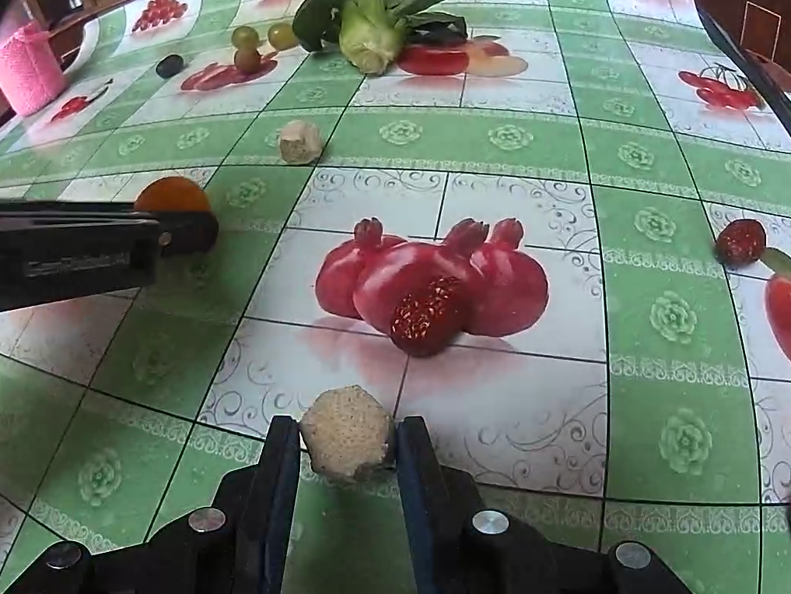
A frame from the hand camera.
(1) To pick up the dark fruit seen at (429,315), how wide is it across? A rough figure will do.
Solution: 0.02 m
(2) What would a ruler say the dark fruit seen at (429,315) is, lengthwise?
[A] 0.06 m [B] 0.03 m [C] 0.02 m
Solution: B
(3) Can you tell how far the dark fruit seen at (429,315) is from the camera?
[A] 0.15 m [B] 0.08 m
Solution: A
(4) between the red fruit seen at (511,304) and the green leafy vegetable seen at (369,9) which is further from camera
[A] the green leafy vegetable [B] the red fruit
Solution: A
